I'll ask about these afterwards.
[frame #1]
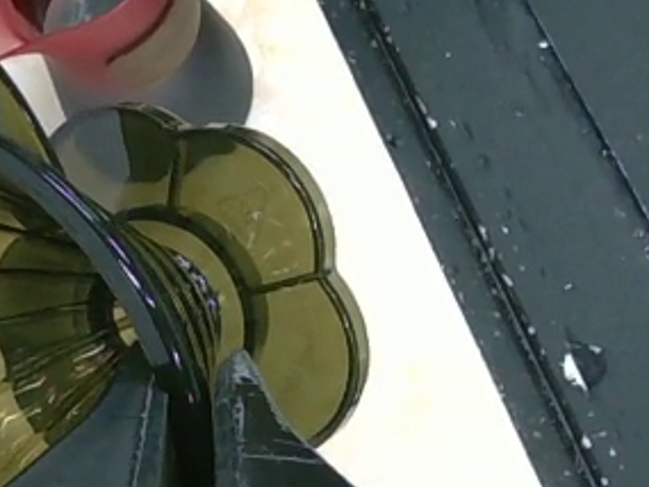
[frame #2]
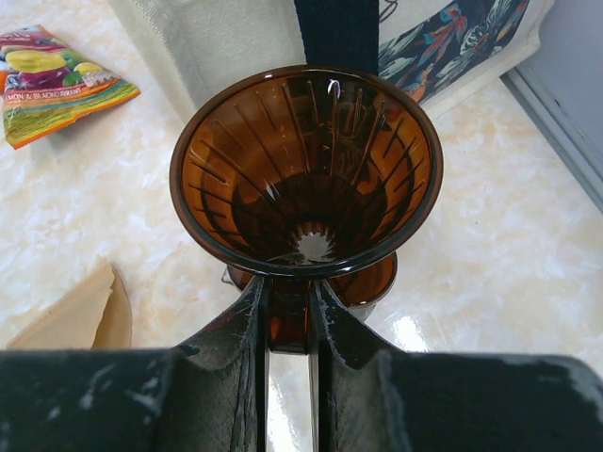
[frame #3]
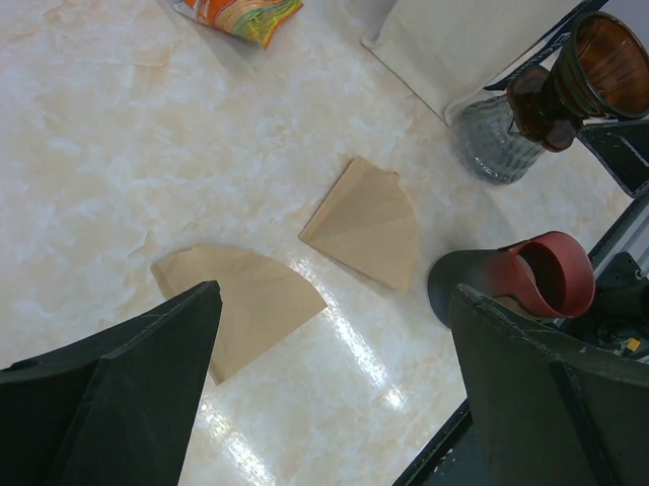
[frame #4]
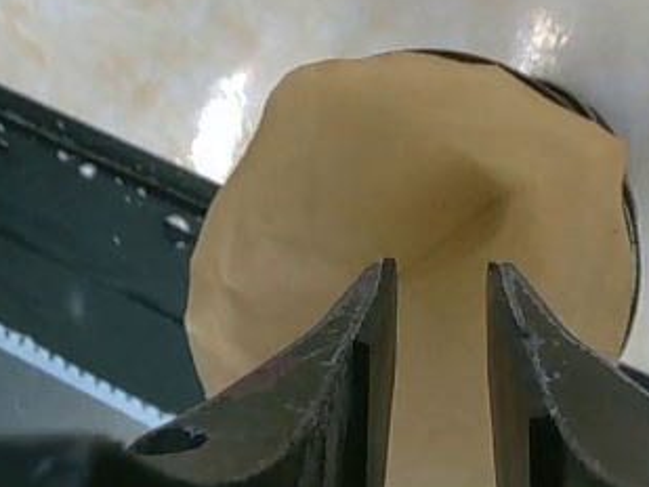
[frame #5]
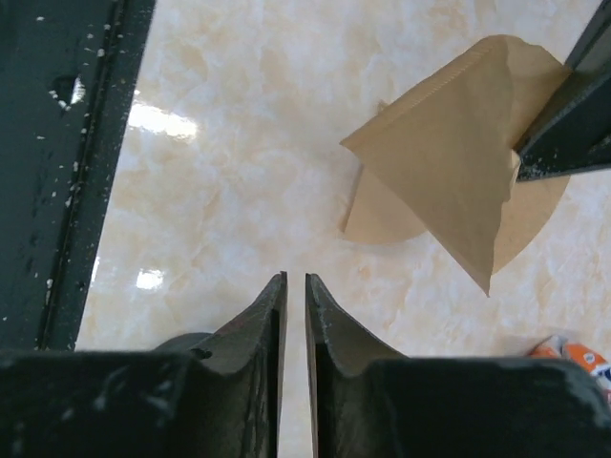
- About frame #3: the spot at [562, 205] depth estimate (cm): 52.9
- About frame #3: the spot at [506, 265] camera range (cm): 33.0
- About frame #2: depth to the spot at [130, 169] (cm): 37.1
